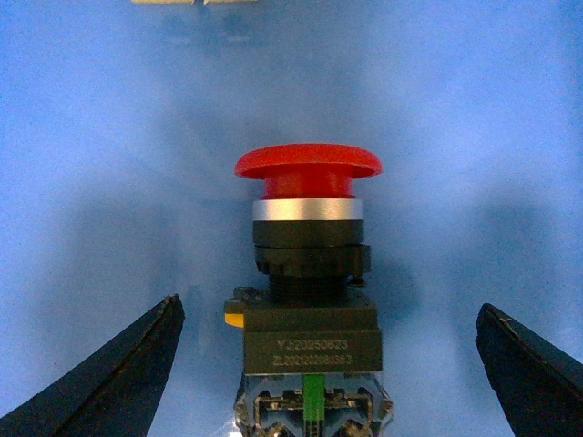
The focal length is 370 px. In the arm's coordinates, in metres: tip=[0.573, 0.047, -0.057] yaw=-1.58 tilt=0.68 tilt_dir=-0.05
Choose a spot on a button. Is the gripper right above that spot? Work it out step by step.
Button: pixel (308, 272)
Where the gripper would land: (322, 300)
Gap right in the picture: about -0.006 m
Gap up in the picture: about 0.007 m
Picture right, in the arm's axes = (cos(yaw), sin(yaw)) = (cos(-1.58), sin(-1.58)) = (-0.009, -1.000)
Picture up, in the arm's axes = (-sin(yaw), cos(yaw)) = (1.000, -0.009)
Move = gap right * picture right + gap up * picture up = -0.006 * (-0.009, -1.000) + 0.007 * (1.000, -0.009) = (0.007, 0.006) m
New position = tip + move = (0.573, 0.047) + (0.007, 0.006) = (0.580, 0.053) m
Length of the move = sqrt(0.007^2 + 0.006^2) = 0.009 m
Lined up (within 0.02 m)? 0.009 < 0.02, so yes
